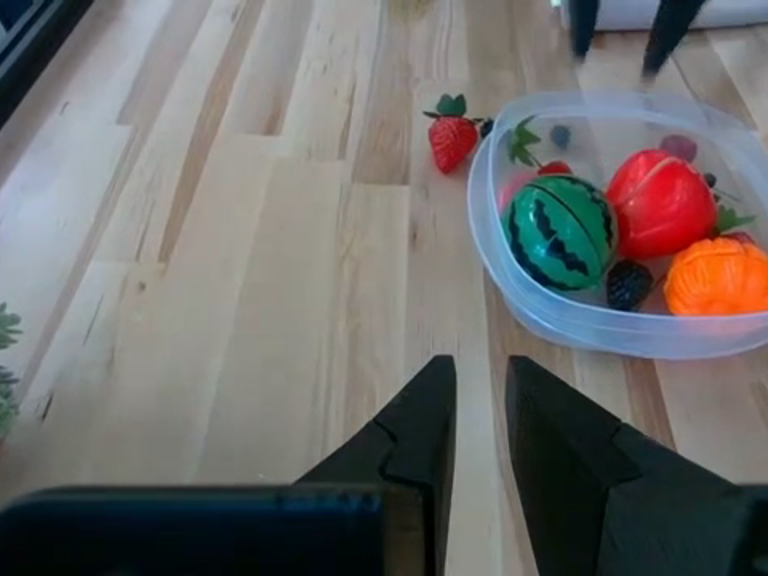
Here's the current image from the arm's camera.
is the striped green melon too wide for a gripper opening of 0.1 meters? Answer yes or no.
No
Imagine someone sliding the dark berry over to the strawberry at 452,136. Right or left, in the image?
Left
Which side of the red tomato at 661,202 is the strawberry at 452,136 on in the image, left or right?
Left
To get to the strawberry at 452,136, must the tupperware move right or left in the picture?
Left
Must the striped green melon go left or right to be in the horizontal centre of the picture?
Left
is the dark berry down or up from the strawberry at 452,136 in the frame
Down
